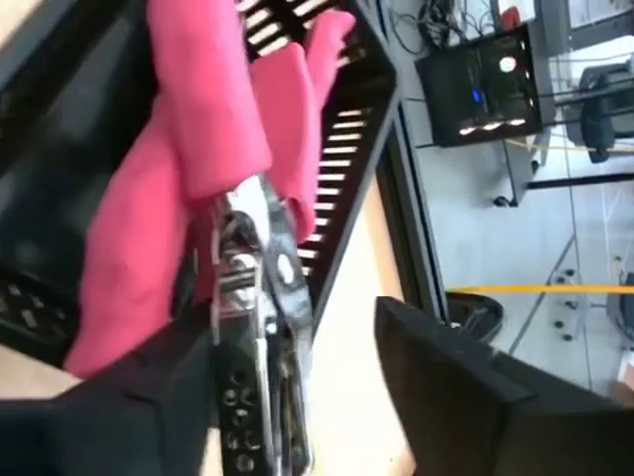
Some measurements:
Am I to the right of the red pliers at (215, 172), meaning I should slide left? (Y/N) Y
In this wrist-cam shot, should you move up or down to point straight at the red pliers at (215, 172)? up
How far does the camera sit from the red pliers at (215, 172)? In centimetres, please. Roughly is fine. around 9 cm
